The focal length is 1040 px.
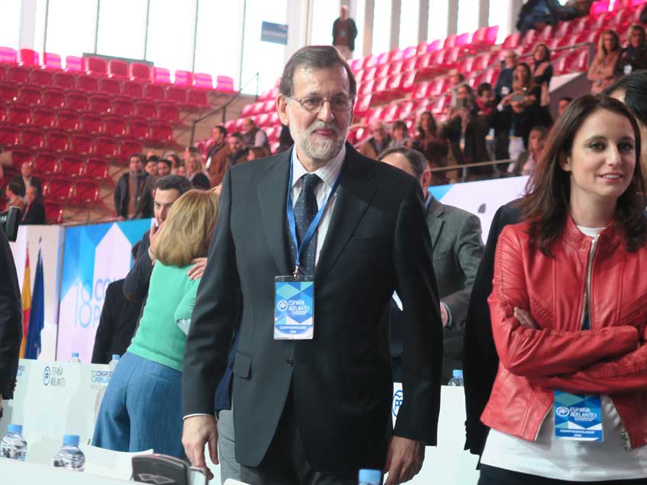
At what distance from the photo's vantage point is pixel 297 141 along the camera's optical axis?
2.38m

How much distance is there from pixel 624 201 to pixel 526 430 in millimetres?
519

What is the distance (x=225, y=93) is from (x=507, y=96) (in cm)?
1016

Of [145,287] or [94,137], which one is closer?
[145,287]

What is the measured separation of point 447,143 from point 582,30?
5683 millimetres

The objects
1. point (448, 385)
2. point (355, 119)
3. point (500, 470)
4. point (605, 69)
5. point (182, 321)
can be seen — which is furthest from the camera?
point (355, 119)

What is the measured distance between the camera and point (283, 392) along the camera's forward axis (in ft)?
7.50

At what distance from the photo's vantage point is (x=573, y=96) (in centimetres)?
1153

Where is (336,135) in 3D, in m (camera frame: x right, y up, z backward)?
(0.03, 0.24, -2.35)

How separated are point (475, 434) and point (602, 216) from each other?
53cm

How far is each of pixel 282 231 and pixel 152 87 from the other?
55.9ft

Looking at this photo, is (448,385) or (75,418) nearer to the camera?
(448,385)

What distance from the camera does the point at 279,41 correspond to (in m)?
20.2

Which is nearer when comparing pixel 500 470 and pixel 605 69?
pixel 500 470

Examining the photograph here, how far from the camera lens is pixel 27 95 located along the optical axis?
56.5ft

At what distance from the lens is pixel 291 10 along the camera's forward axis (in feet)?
70.1

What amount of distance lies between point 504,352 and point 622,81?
77cm

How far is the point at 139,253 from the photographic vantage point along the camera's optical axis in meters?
4.54

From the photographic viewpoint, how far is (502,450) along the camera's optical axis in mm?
1982

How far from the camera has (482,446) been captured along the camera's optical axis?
7.10ft

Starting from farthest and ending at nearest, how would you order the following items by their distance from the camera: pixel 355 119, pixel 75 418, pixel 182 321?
pixel 355 119
pixel 75 418
pixel 182 321

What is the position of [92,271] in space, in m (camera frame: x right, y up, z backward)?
(-2.34, -0.30, -10.55)

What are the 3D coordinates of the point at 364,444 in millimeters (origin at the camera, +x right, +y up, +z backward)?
(90, -443, -2287)
